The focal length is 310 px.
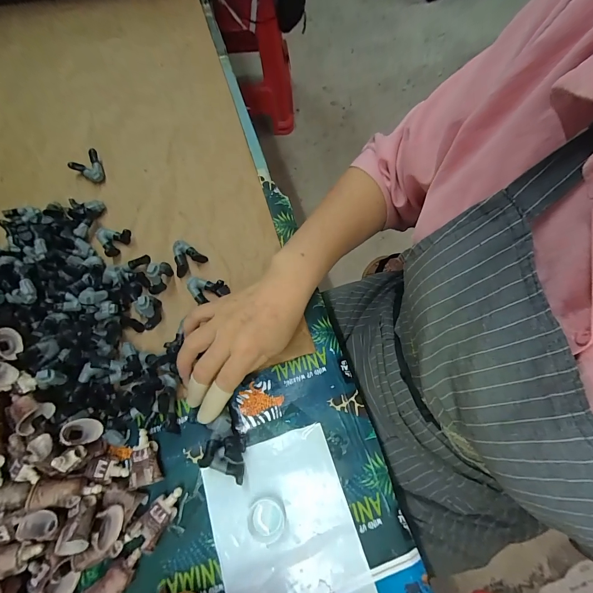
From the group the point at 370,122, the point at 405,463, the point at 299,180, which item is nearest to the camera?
the point at 405,463

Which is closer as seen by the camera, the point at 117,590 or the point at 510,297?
the point at 510,297

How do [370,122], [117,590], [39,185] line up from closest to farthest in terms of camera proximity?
1. [117,590]
2. [39,185]
3. [370,122]

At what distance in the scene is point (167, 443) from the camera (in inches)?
12.09

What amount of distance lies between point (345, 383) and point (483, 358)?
13.9 centimetres

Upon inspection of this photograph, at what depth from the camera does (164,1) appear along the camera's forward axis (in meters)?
0.525

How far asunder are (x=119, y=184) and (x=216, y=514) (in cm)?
40.1

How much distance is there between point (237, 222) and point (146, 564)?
0.347 metres

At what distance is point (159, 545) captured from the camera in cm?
27.9

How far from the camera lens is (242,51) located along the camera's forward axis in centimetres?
135.7

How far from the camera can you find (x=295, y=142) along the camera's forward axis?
53.99 inches

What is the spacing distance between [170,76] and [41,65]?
0.193 m

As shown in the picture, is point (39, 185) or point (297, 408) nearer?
point (297, 408)

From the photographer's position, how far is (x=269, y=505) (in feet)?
0.911

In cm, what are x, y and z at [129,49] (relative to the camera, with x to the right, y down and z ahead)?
(-25.8, -38.2, 48.7)

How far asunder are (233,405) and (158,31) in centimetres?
58.0

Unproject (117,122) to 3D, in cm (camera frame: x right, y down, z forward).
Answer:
(-24.6, -23.9, 43.2)

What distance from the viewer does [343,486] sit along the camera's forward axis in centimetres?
28.9

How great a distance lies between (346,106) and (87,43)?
3.803 ft

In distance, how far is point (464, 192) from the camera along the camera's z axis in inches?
8.53

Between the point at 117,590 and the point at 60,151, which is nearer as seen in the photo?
the point at 117,590

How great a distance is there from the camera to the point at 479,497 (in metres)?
0.335

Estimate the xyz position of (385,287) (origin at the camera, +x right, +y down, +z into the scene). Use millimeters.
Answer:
(131, -13, 462)
